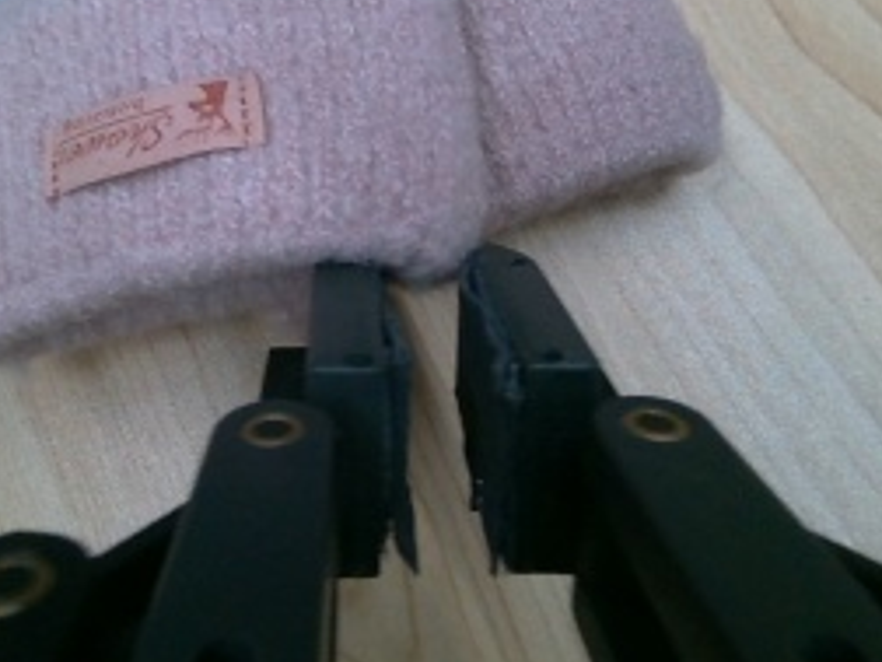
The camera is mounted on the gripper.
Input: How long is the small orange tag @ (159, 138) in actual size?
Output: Approximately 2.7 centimeters.
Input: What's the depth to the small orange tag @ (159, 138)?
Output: Approximately 9.1 centimeters.
